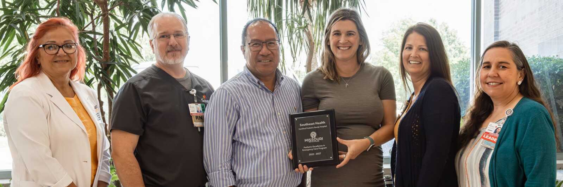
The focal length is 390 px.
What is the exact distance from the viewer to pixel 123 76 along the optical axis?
2980mm

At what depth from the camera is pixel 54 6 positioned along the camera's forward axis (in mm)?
3027

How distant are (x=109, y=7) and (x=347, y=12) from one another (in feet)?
7.22

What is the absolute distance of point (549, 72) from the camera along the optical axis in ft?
13.9

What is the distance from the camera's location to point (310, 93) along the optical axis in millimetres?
2232

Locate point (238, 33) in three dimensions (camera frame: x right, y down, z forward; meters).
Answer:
(-0.46, -0.63, 4.11)

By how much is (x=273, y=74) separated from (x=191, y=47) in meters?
2.16

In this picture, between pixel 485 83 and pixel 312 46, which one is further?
pixel 312 46

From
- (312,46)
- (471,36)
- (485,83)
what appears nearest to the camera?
(485,83)

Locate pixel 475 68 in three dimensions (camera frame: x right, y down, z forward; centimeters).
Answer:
(212, -27, 425)

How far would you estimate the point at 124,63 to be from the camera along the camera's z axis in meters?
2.96

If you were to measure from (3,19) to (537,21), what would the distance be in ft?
16.2

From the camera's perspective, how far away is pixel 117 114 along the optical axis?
191cm

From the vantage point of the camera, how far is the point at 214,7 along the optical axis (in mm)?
4082

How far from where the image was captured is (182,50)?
212 centimetres

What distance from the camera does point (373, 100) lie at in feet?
6.95

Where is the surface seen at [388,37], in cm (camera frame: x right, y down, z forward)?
(116, -61, 424)

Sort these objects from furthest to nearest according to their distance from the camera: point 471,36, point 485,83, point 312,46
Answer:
point 471,36, point 312,46, point 485,83

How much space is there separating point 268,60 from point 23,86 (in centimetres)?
121

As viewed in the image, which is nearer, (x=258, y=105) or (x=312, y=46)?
(x=258, y=105)

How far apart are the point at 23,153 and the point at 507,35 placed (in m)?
4.51

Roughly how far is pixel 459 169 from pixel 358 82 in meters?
0.68

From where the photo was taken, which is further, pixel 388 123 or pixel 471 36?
pixel 471 36
